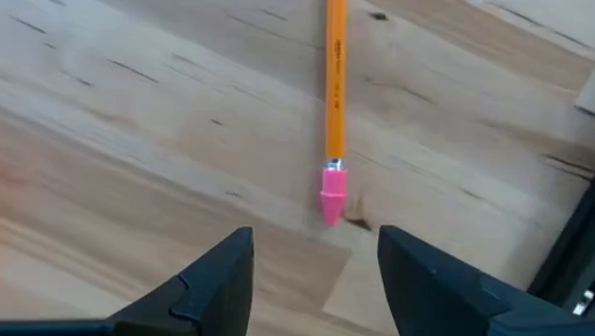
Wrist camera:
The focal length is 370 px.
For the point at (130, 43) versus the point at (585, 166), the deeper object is the point at (585, 166).
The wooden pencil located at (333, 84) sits 16 cm from the camera.
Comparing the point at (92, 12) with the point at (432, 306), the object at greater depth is the point at (92, 12).
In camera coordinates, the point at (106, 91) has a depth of 16 cm.
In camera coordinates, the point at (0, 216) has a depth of 16 cm.
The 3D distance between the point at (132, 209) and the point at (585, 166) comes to 21 cm.
